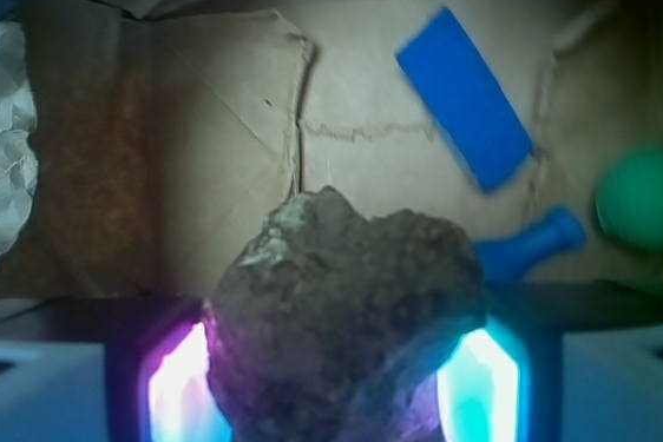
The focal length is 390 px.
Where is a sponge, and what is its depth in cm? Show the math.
Position in the image: (479, 124)
Edge pixels: (422, 30), (511, 175)
Size in pixels = √((511 - 422)² + (175 - 30)²) = 170 px
True size ≈ 7.1 cm
Distance from the camera = focal length × true size / size in pixels = 390 × 7.1 / 170 = 16.3 cm
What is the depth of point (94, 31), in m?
0.175
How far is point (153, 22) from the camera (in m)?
0.205
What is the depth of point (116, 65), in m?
0.194
